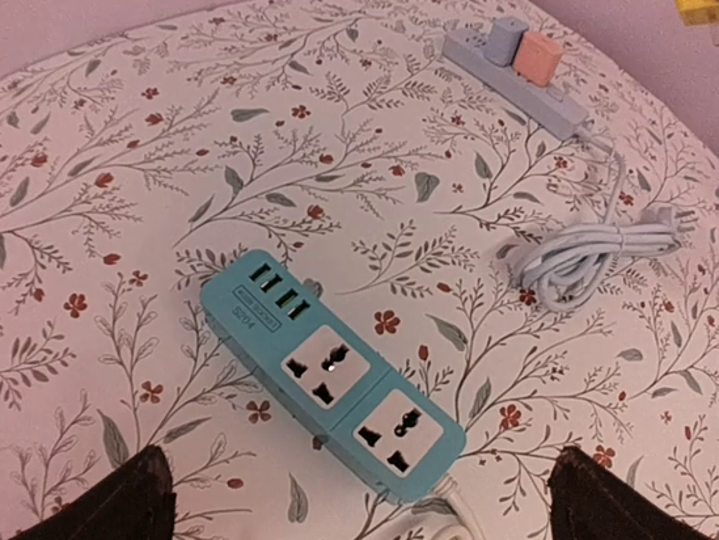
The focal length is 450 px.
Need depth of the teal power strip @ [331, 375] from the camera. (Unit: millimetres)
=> Around 219 millimetres.
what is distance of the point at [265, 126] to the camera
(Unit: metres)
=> 0.347 metres or so.
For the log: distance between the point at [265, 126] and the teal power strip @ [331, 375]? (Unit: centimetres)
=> Looks like 22.2 centimetres.
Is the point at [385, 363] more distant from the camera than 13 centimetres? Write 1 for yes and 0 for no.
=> 1
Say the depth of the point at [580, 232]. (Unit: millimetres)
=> 279 millimetres, roughly.
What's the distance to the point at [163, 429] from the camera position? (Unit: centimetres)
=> 21.8 centimetres or so.
